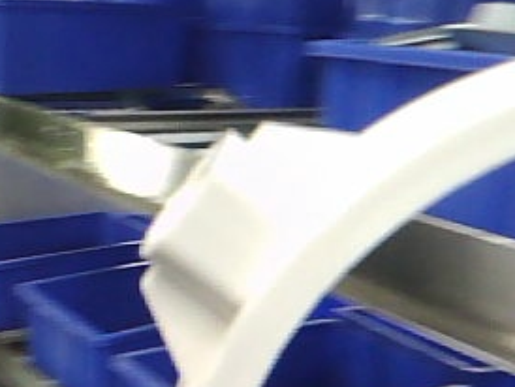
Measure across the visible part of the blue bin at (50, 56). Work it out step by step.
Actual span ≈ 17.1 cm
Endpoints: (49, 93), (53, 1)
Span in the image = √((53 − 49)² + (93 − 1)²) = 92 px
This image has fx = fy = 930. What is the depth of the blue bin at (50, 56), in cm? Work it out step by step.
Depth = focal length × actual span ÷ span in the image = 930 × 17.1 ÷ 92 = 172.9 cm
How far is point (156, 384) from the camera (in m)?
1.46
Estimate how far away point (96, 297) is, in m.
1.99
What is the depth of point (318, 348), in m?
1.76
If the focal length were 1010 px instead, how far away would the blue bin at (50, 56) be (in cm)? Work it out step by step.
Depth = focal length × actual span ÷ span in the image = 1010 × 17.1 ÷ 92 = 187.7 cm
